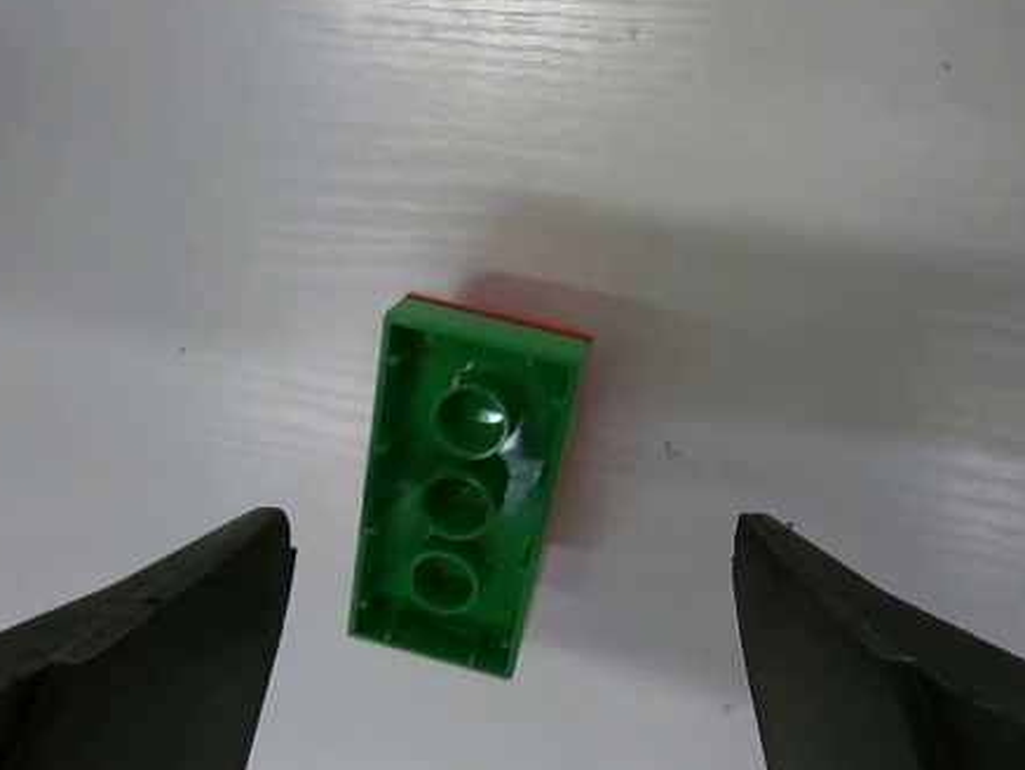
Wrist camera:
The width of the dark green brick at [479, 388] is 3.1 centimetres.
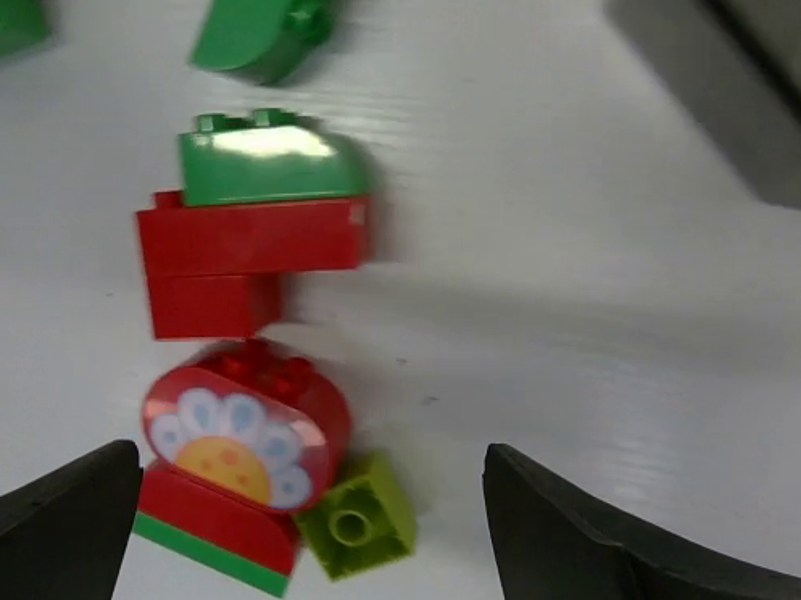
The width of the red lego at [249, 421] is 6.1 centimetres.
